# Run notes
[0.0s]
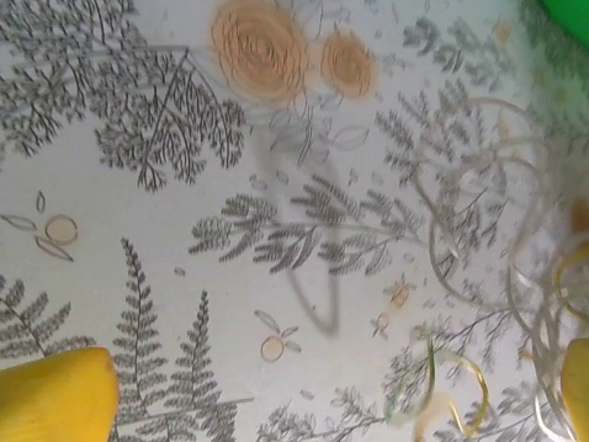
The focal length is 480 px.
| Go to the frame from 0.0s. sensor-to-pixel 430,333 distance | 20.7 cm |
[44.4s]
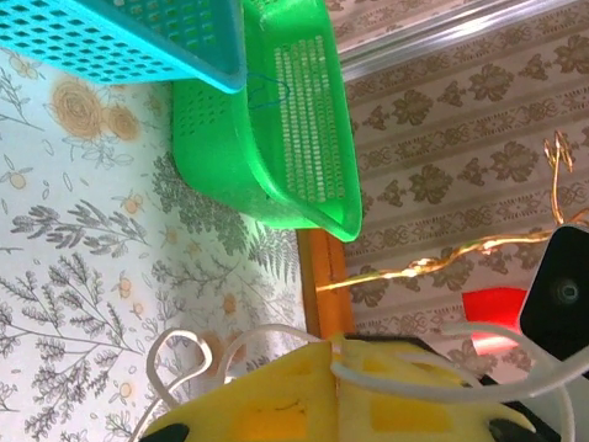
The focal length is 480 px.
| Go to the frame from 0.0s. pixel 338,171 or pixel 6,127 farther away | Pixel 338,171 |
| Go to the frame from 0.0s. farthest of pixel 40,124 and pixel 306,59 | Pixel 306,59 |
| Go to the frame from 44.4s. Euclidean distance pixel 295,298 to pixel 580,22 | 61.7 cm |
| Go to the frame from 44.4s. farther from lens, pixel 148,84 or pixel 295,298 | Pixel 295,298 |
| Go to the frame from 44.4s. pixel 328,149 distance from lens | 60.2 cm |
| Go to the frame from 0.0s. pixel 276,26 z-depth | 17.5 cm |
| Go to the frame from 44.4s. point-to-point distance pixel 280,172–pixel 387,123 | 30.4 cm |
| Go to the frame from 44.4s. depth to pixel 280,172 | 60.3 cm |
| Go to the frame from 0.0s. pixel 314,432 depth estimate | 16.6 cm |
